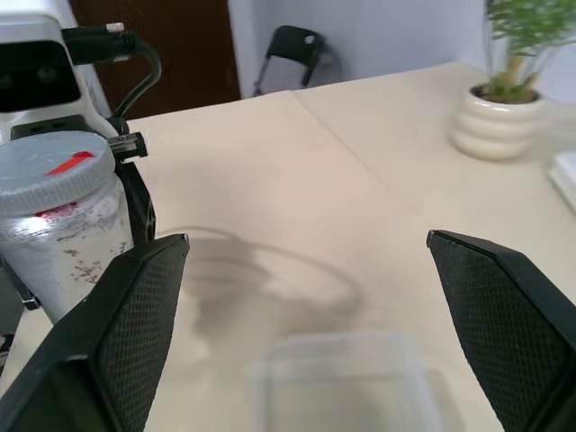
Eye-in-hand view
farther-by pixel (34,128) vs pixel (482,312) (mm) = 90
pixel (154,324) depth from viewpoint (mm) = 76
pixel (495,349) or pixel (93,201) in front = pixel (495,349)
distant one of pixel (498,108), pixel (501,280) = pixel (498,108)
